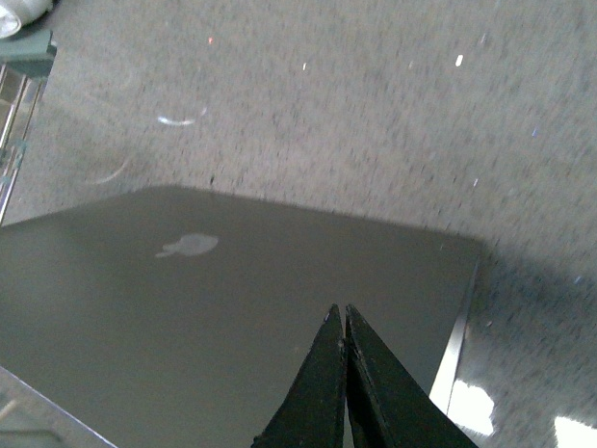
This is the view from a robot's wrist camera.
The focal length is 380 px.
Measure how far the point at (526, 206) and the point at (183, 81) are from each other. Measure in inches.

My estimate is 13.8 inches.

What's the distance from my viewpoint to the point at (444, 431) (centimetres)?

Its depth is about 6.1 centimetres.

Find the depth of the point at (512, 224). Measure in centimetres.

24.1 centimetres.

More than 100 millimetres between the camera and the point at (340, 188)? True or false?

true

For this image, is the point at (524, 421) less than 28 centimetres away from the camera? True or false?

true

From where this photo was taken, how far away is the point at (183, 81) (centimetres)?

Estimated at 41.3 centimetres.

